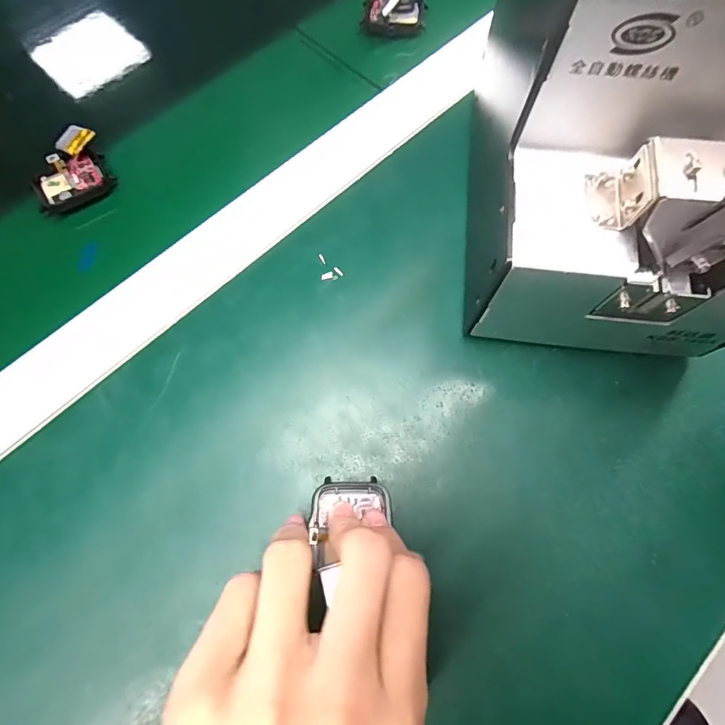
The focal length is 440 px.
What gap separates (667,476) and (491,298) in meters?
0.125

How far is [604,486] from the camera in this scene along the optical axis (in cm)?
21.8

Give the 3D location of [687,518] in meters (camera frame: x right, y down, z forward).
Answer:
(0.157, 0.075, 0.212)

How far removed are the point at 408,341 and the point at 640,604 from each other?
0.542 ft

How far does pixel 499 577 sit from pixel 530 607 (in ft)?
0.058

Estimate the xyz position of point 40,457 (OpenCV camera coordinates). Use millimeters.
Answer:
(-166, 49, 225)

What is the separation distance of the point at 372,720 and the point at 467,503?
107mm

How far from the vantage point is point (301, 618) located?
0.147m

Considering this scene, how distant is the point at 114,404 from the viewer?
0.233m

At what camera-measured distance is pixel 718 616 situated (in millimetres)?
199

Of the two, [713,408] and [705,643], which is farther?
[713,408]

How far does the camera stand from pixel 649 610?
0.200 metres

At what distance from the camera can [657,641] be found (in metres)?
0.195

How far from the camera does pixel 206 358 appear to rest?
0.793 feet

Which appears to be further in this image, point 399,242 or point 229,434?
point 399,242

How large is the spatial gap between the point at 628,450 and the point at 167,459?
0.774 feet

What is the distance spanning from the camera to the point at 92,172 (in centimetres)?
27.9

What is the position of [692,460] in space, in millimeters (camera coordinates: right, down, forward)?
(167, 49, 222)

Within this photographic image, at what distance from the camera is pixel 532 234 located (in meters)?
0.174

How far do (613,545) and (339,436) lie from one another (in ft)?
0.465
